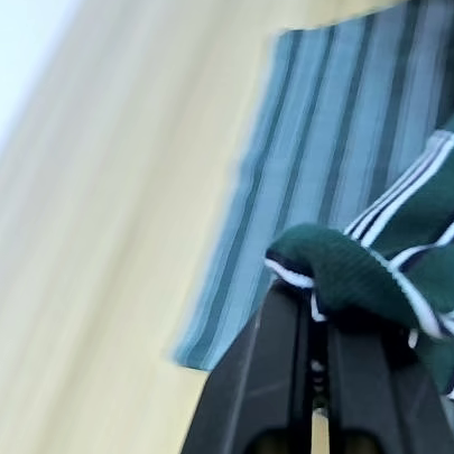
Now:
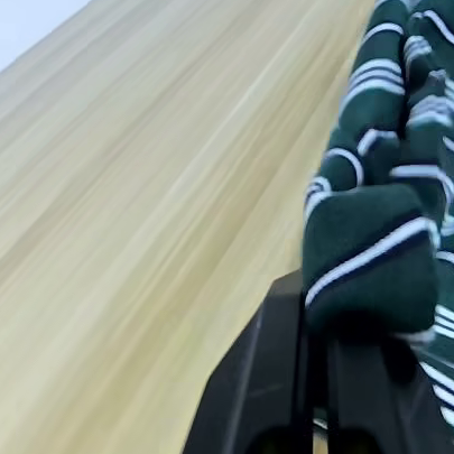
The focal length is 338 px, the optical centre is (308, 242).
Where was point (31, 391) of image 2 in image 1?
[168, 344]
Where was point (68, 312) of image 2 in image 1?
[174, 281]
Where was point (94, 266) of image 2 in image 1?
[180, 242]
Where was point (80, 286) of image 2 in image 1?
[174, 260]
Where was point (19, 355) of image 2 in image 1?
[148, 322]
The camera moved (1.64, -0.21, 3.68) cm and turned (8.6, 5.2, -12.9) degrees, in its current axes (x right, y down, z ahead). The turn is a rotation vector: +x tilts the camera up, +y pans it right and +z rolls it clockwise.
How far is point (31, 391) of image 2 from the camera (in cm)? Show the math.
Same point in image 1: (168, 344)
Lens distortion: small
With the camera's turn undone = (168, 344) rotated by (-8.6, -5.2, 12.9) degrees = (94, 366)
Shift in x = 94 − 31 = 63 px
Pixels from centre = 94 − 308 = -214 px
Depth = (focal length × move right − pixels from centre × move ahead) ÷ shift = (338 × 1.64 − (-214) × 3.68) ÷ 63 = (554.32 − (-787.52)) ÷ 63 = 1341.84 ÷ 63 = 21.3 cm
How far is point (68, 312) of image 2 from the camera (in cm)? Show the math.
Same point in image 1: (174, 281)
Lens distortion: small
With the camera's turn undone = (174, 281) rotated by (-8.6, -5.2, 12.9) degrees = (122, 299)
Shift in x = 122 − 68 = 54 px
Pixels from centre = 122 − 308 = -186 px
Depth = (focal length × move right − pixels from centre × move ahead) ÷ shift = (338 × 1.64 − (-186) × 3.68) ÷ 54 = (554.32 − (-684.48)) ÷ 54 = 1238.8 ÷ 54 = 22.9 cm
